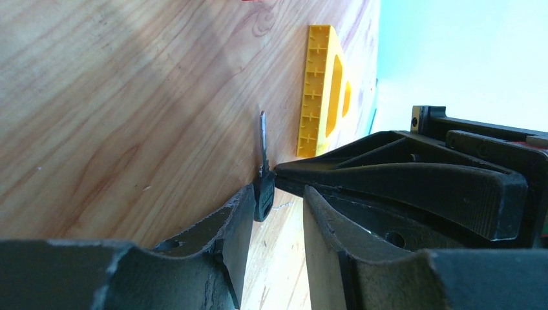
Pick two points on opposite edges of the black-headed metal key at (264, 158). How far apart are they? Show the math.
Physical size ≈ 6.4 cm
Opposite edges: (264, 111), (264, 219)
Size in pixels = 219 - 111 = 108 px
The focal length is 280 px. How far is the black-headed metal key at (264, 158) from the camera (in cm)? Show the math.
Distance = focal length · physical size / size in pixels = 280 · 6.4 / 108 = 16.6 cm
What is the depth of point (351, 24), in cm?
31.3
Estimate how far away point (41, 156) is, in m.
0.061
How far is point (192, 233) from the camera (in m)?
0.084
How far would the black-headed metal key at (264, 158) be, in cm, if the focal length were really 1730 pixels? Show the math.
Distance = focal length · physical size / size in pixels = 1730 · 6.4 / 108 = 102.5 cm
